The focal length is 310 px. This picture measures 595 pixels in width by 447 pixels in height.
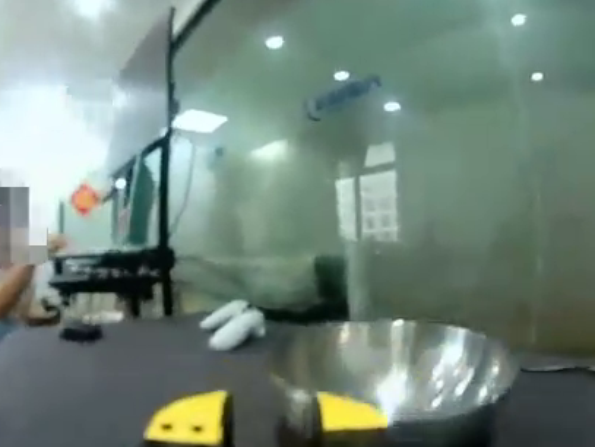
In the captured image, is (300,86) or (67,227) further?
(67,227)

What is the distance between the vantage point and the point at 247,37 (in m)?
1.023

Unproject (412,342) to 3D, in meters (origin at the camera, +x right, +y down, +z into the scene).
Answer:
(0.124, 0.122, 0.289)

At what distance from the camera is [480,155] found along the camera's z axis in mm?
459

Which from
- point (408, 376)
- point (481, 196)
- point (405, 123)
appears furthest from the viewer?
point (405, 123)

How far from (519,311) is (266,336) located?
0.463 m

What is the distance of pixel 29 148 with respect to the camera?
2407mm

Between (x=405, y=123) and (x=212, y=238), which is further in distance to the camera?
(x=212, y=238)

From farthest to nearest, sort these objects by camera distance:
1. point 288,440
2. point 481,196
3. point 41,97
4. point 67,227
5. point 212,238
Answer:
point 67,227
point 41,97
point 212,238
point 481,196
point 288,440

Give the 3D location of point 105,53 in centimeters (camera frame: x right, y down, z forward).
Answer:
(-192.1, -185.1, 237.6)

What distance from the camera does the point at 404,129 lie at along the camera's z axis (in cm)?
57.8

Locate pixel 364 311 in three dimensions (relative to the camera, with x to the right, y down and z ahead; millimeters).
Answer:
(155, 197, 664)

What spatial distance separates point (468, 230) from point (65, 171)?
12.480 feet

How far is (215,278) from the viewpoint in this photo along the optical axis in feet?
3.880

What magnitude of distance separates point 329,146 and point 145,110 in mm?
486

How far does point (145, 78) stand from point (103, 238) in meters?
3.236

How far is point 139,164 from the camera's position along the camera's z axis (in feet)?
2.338

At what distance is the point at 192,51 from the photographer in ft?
4.701

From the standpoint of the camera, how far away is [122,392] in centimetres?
28.6

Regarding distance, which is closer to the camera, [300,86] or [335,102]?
[335,102]

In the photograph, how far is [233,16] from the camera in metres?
1.126

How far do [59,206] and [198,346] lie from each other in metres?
3.474

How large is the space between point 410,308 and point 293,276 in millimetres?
363
